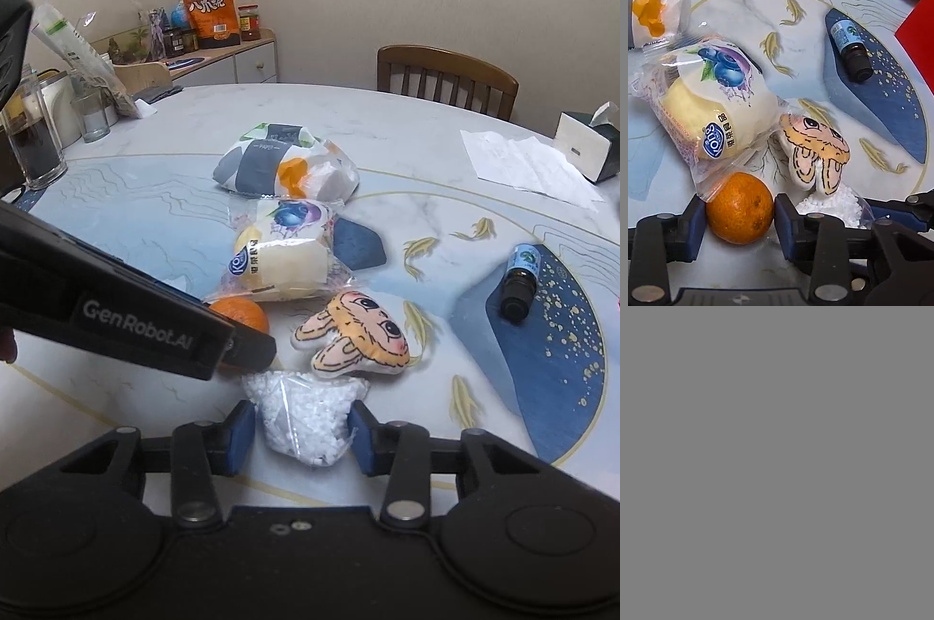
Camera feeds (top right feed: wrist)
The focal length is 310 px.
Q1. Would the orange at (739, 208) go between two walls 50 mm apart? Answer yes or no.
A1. yes

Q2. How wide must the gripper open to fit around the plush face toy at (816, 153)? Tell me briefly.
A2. 42 mm or so.

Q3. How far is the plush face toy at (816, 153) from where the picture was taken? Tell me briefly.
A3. About 174 mm.

